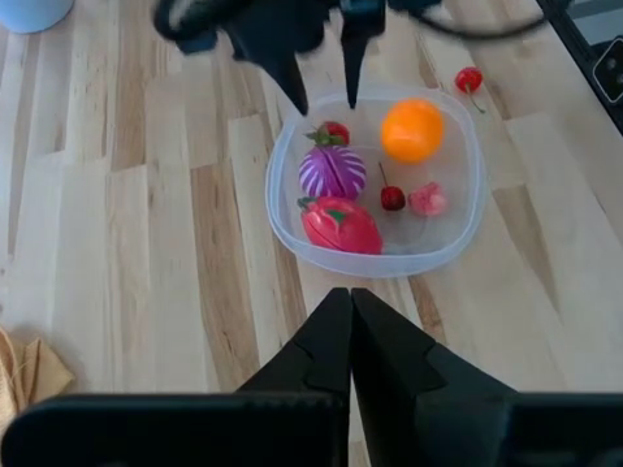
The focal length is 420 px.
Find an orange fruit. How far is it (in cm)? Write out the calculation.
Pixel: (414, 121)
Edges: (412, 99), (412, 163)
Apparent size = 163 − 99 = 64 px
True size ≈ 5.5 cm
Depth = focal length × true size / apparent size = 420 × 5.5 / 64 = 36.1 cm
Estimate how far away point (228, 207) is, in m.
0.394
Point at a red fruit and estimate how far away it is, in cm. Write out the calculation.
Pixel: (338, 225)
Edges: (301, 221), (376, 228)
Apparent size = √((376 − 301)² + (228 − 221)²) = 75 px
True size ≈ 6.1 cm
Depth = focal length × true size / apparent size = 420 × 6.1 / 75 = 34.2 cm
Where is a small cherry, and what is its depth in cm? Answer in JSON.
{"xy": [394, 200], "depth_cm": 36.2}
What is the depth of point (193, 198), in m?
0.402
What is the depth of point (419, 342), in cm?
7.4
